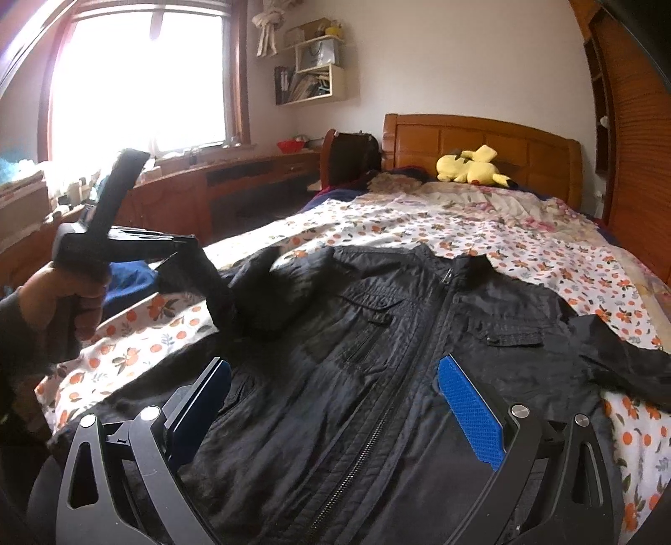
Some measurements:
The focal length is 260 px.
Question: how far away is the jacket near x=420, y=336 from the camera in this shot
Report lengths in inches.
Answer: Approx. 12.8 in.

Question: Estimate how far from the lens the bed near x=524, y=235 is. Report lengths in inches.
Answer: Approx. 27.4 in.

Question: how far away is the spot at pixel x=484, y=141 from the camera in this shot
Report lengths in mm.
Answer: Approx. 1326 mm.

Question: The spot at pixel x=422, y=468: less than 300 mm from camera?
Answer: Yes.

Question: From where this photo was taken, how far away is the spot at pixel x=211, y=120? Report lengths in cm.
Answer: Approx. 146.2 cm.

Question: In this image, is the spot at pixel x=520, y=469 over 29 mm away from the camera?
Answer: Yes.

